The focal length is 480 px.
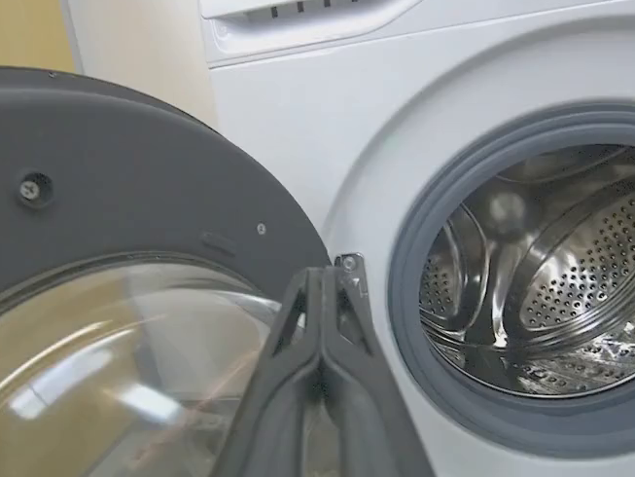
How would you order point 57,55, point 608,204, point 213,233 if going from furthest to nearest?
point 57,55 > point 608,204 > point 213,233

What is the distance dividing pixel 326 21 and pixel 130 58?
28.16 inches

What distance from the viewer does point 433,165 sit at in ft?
1.347

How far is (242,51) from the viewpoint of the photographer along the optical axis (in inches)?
15.95

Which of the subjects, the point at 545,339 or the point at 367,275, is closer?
the point at 367,275

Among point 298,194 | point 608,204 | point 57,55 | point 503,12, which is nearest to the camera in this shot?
point 503,12

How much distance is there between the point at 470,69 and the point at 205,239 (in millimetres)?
248

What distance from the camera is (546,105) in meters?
0.374

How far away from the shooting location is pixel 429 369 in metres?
0.469

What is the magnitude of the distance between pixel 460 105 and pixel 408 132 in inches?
1.83

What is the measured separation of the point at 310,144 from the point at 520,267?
1.707ft

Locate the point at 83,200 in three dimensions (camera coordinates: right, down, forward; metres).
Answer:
(-0.109, -0.018, 0.222)

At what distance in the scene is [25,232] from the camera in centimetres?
20.3

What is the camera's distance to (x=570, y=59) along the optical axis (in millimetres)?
360

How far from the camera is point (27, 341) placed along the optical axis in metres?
0.203

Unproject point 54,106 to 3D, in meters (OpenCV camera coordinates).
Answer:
(-0.115, -0.058, 0.211)

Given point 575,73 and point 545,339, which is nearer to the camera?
point 575,73

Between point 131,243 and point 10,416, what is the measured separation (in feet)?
0.299

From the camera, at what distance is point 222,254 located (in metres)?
0.288

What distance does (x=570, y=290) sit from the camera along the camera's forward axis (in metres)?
0.741

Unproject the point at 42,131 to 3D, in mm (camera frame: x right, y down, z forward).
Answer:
(-119, -46, 207)

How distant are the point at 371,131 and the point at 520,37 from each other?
0.131m

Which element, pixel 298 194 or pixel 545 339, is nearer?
pixel 298 194
